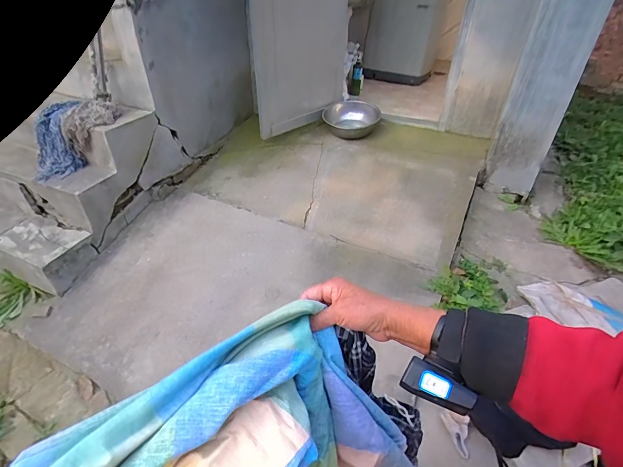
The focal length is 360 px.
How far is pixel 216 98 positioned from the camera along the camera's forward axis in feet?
5.81

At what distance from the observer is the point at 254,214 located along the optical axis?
5.327 feet

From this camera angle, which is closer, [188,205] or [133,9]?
[133,9]

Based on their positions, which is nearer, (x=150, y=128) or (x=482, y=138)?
(x=150, y=128)

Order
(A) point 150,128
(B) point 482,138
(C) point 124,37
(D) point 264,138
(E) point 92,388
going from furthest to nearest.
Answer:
(B) point 482,138 > (D) point 264,138 > (A) point 150,128 > (C) point 124,37 > (E) point 92,388

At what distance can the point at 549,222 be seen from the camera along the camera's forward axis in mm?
1815

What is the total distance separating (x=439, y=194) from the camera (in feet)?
5.51

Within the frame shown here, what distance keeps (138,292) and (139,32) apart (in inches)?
38.63

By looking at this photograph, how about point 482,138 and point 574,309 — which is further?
point 482,138

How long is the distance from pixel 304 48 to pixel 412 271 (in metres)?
1.12

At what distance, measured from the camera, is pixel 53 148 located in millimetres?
1414

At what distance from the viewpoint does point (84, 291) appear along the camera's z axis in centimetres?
137.6

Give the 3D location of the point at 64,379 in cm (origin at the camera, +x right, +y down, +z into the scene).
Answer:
(-82.6, 49.0, 118.9)

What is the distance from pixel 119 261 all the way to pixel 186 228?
0.977 ft

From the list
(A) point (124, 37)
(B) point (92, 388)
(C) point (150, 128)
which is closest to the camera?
(B) point (92, 388)

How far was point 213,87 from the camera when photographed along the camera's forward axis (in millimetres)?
1732

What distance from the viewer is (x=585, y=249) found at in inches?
66.47

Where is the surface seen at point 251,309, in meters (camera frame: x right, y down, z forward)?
(-0.224, 0.286, 1.338)

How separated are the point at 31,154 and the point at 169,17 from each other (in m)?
0.85

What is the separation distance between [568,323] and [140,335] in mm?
1553

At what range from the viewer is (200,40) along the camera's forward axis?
157.5 cm

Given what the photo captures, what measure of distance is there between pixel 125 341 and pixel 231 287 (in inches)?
15.92

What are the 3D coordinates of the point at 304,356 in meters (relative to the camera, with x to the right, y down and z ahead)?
(-0.007, 0.120, 0.347)
